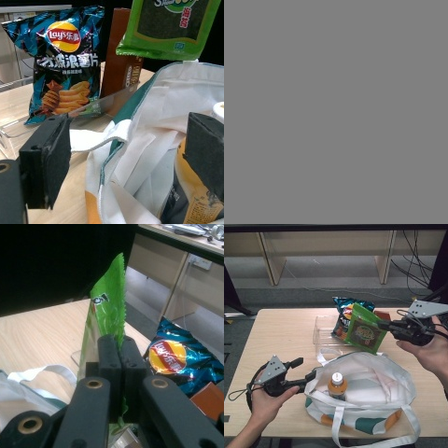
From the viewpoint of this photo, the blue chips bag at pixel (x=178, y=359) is 0.32 metres away.
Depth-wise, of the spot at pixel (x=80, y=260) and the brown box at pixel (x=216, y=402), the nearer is the brown box at pixel (x=216, y=402).
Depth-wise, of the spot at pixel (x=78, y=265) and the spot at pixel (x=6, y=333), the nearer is the spot at pixel (x=6, y=333).
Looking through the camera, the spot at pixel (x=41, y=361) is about 0.48 metres away.
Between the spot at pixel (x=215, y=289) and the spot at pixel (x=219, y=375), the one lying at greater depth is the spot at pixel (x=215, y=289).
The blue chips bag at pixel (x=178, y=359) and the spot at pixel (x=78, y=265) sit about 1.33 metres from each other.
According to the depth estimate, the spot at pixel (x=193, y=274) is 1.56 metres from the camera.
